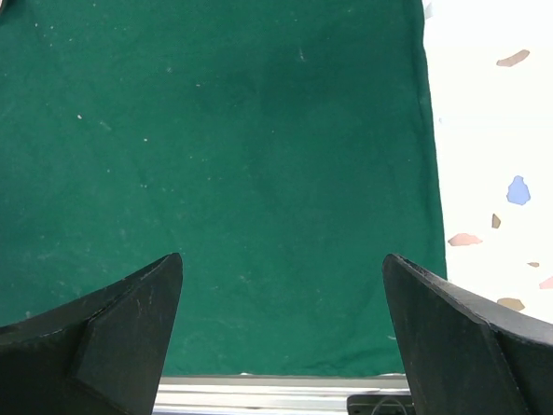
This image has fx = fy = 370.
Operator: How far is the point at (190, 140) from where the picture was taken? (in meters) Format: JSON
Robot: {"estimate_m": 0.223}
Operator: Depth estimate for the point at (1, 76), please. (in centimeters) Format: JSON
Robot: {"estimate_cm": 21.8}
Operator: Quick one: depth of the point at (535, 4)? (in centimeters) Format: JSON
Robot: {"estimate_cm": 16.0}
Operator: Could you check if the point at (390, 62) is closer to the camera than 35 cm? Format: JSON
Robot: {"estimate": true}
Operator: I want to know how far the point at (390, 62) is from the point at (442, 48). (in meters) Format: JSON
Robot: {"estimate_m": 0.025}
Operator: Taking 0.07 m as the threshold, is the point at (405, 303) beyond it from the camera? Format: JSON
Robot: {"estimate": true}
